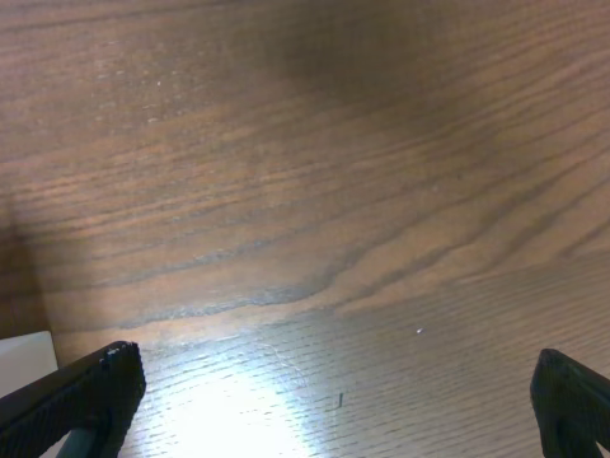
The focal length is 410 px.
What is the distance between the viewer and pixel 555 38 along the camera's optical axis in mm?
242

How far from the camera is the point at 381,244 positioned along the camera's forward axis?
0.803 ft

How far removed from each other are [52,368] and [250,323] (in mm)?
114

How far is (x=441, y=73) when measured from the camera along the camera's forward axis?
24.1 centimetres

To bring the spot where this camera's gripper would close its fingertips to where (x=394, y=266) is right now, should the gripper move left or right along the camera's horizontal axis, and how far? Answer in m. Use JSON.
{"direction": "right", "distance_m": 0.048}

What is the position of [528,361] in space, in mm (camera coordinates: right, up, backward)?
(141, -84, -250)

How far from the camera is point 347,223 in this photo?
24.4 cm

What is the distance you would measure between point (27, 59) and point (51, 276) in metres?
0.122

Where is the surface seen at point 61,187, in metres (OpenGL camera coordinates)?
(-0.136, 0.023, -0.240)

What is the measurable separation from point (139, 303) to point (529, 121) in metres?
0.257

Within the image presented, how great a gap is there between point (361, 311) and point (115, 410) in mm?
174

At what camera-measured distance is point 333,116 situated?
0.241 m

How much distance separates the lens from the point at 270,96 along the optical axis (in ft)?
0.787

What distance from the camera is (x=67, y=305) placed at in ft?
0.797

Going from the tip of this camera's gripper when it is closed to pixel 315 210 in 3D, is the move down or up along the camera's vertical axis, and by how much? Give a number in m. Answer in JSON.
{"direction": "up", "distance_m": 0.045}

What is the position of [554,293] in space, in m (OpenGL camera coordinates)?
(0.157, -0.040, -0.248)

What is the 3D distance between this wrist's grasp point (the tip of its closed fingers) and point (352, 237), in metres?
0.154

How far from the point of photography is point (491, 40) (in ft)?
0.790

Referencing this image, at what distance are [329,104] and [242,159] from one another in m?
0.060

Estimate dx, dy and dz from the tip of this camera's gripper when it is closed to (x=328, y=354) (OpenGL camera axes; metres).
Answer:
(0.008, -0.041, -0.152)

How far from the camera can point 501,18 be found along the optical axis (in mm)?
240

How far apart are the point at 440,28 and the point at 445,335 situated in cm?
18.5
